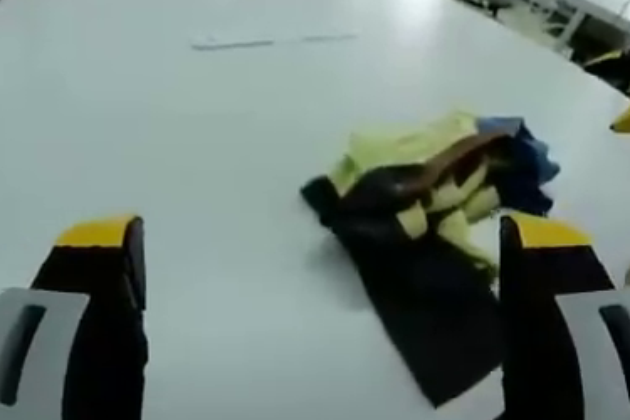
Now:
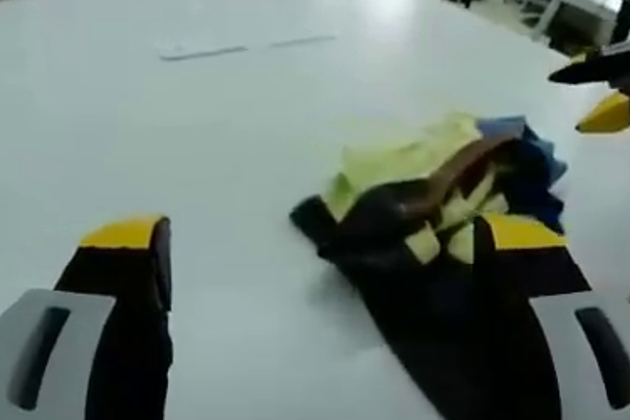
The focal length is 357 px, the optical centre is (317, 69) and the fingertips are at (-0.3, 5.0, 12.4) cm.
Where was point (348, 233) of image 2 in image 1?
[350, 208]
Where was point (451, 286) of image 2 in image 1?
[442, 267]
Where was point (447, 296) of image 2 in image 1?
[437, 274]
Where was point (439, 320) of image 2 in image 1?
[422, 292]
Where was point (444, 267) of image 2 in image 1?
[434, 248]
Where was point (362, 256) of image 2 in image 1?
[356, 226]
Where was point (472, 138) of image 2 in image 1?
[469, 133]
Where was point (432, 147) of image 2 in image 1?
[431, 138]
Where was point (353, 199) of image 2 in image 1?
[355, 177]
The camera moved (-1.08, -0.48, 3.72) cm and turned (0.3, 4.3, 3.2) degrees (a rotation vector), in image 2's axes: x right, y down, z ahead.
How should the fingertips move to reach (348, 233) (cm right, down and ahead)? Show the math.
Same point in image 1: (350, 208)
Lens distortion: too large to triangulate
Estimated depth ≈ 21.8 cm
Right of the camera ≈ 2.1 cm
Down from the camera ≈ 10.9 cm
From the fingertips = (right, down, depth) − fingertips = (2.1, 10.9, 21.8) − (-0.3, 5.0, 12.4) = (2.4, 5.9, 9.4) cm
Between the fingers? no
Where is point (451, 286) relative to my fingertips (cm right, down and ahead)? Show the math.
Same point in image 1: (442, 267)
Lens distortion: too large to triangulate
Estimated depth ≈ 19.0 cm
Right of the camera ≈ 8.7 cm
Down from the camera ≈ 14.2 cm
From the fingertips = (right, down, depth) − fingertips = (8.7, 14.2, 19.0) − (-0.3, 5.0, 12.4) = (9.0, 9.2, 6.6) cm
Between the fingers? no
